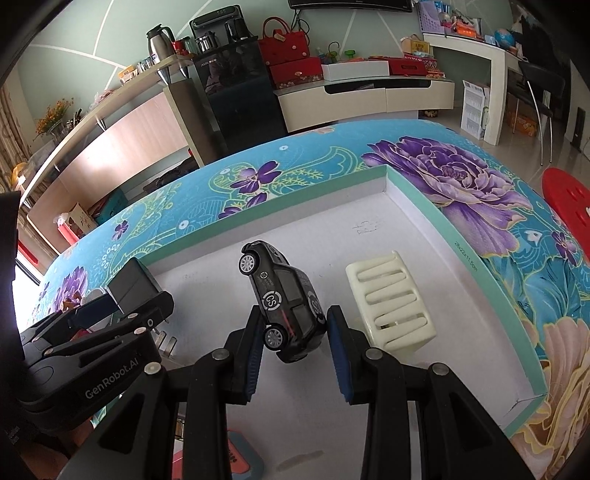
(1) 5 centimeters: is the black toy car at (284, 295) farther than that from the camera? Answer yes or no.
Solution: Yes
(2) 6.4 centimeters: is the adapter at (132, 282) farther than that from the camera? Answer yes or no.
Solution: Yes
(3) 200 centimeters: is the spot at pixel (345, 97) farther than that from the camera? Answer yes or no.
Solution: No
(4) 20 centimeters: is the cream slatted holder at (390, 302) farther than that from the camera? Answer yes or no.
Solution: No
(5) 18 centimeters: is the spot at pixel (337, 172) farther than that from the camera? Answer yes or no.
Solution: Yes
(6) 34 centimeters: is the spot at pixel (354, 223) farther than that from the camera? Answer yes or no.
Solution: No
